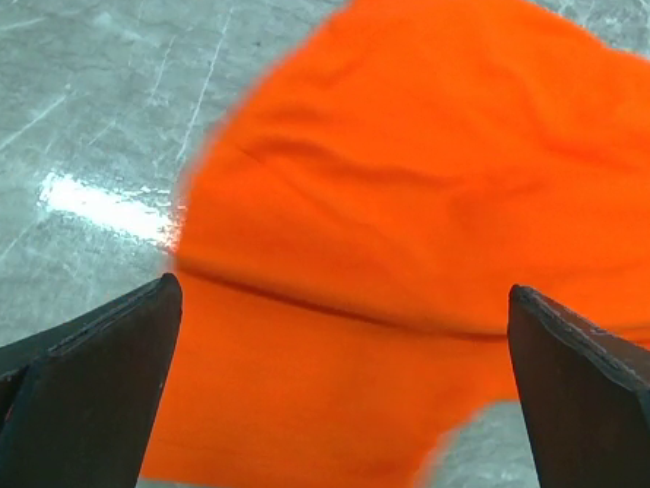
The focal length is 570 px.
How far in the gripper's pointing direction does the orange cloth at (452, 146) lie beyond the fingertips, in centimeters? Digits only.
16.2

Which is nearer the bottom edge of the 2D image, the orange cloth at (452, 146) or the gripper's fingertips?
the gripper's fingertips

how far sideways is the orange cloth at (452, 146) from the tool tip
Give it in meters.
right by 0.053

